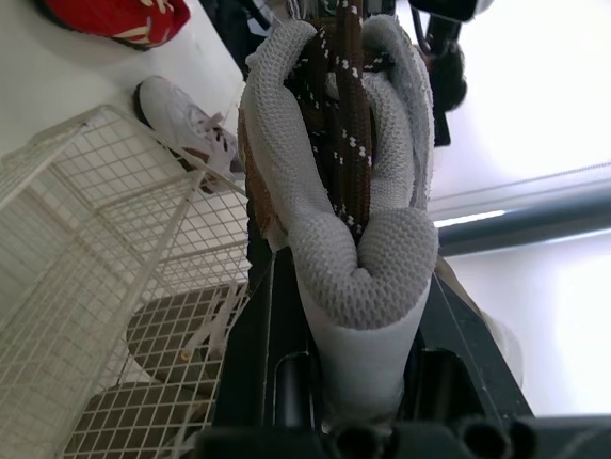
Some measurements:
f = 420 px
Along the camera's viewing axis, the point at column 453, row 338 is 64 mm out.
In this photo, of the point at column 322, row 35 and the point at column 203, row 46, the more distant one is the point at column 203, row 46.
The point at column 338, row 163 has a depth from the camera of 72 mm.
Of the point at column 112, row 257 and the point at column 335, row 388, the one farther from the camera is the point at column 112, row 257.
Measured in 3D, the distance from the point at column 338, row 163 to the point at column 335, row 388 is 37 mm.
